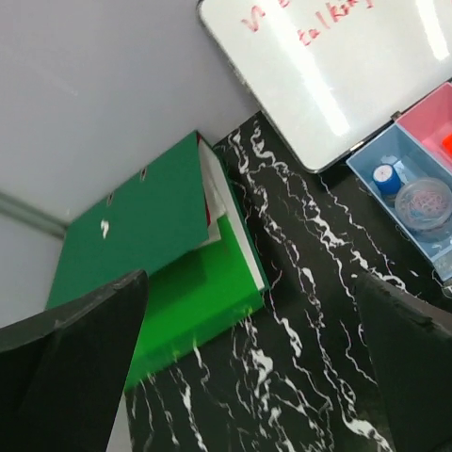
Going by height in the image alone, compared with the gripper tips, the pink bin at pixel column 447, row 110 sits higher.
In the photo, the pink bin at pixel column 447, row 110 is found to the right of the gripper.
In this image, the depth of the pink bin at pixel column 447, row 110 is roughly 18.2 inches.
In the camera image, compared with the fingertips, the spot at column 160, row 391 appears lower.
